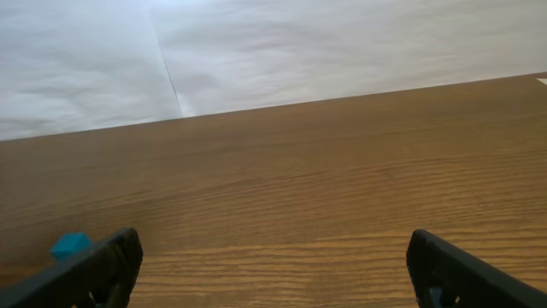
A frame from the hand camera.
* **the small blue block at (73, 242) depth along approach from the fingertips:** 157 mm.
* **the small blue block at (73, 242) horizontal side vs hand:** Left.
